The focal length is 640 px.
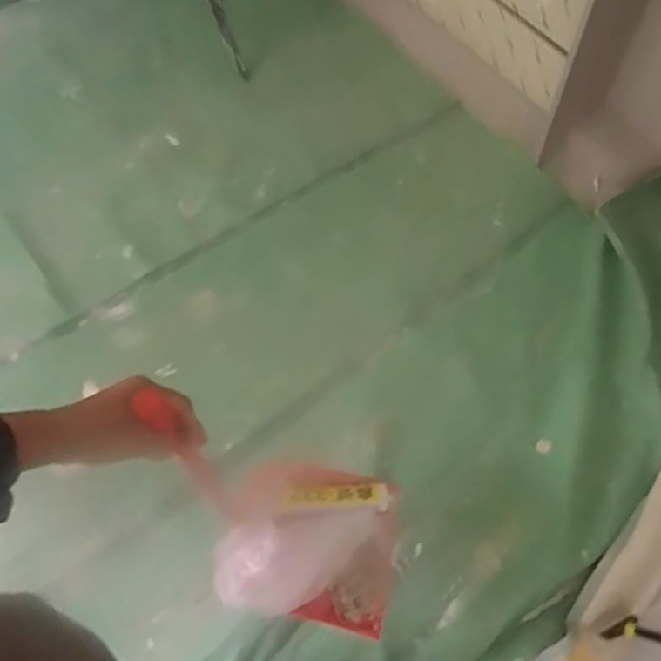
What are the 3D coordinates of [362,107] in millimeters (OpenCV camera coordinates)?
(97, -652, 1821)

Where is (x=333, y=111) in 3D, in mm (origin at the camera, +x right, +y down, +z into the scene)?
(14, -641, 1830)

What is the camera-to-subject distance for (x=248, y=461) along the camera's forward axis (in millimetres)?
1433

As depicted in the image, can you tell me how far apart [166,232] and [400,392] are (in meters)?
0.731

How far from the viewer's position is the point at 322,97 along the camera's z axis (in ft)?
6.099

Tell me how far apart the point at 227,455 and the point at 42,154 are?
1.021 meters

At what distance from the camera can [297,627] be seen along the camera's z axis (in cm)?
127.9

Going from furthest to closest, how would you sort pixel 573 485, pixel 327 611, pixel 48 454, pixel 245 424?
pixel 245 424 > pixel 573 485 > pixel 327 611 > pixel 48 454

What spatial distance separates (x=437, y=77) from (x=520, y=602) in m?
1.446

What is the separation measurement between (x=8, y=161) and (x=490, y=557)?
159.1 centimetres

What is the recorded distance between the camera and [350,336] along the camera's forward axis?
1.553 m

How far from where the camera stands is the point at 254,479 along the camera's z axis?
4.585 ft

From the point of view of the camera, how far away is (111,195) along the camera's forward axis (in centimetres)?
175.8

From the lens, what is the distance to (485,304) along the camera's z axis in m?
1.531

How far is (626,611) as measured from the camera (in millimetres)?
1200

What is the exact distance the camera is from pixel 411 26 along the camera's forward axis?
6.123 ft

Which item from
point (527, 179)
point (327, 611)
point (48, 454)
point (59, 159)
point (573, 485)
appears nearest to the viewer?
point (48, 454)

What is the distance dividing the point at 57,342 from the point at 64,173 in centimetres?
52.4

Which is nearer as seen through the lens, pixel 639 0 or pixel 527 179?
pixel 639 0

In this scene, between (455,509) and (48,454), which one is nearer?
(48,454)

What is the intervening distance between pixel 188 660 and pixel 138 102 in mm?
1442

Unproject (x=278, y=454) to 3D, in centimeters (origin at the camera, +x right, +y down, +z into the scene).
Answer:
(-10.5, 26.3, 143.0)

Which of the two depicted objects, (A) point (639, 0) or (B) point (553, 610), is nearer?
(B) point (553, 610)
